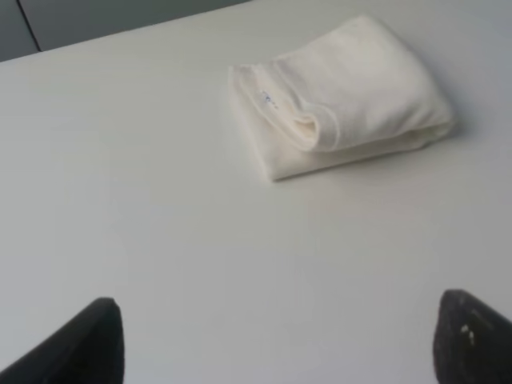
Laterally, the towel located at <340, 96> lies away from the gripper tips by 0.081 m to the right.
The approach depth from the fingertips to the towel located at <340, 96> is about 0.397 m.
